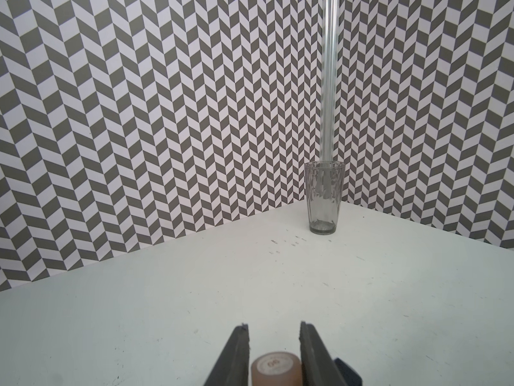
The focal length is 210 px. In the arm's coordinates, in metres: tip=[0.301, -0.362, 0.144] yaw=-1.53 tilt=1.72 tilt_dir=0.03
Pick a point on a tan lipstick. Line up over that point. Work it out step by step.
Tan lipstick: pixel (275, 368)
Where the gripper would land: below the picture
Gap right in the picture ≈ 0.004 m
Gap up in the picture ≈ -0.023 m (measured in the arm's xy plane; from this camera angle, the point appears above the landing spot)
Picture right, in the arm's axes = (cos(yaw), sin(yaw)) = (cos(-1.53), sin(-1.53)) = (0.041, -0.999)
Picture up, in the arm's axes = (-sin(yaw), cos(yaw)) = (0.999, 0.041)
Move = gap right × picture right + gap up × picture up = 0.004 × (0.041, -0.999) + (-0.023) × (0.999, 0.041) = (-0.023, -0.005) m
New position = tip + move = (0.301, -0.362) + (-0.023, -0.005) = (0.278, -0.367) m
Distance to move = √((-0.023)² + (-0.005)²) = 0.024 m
Already lined up (within 0.02 m)? 0.024 ≥ 0.02, so no
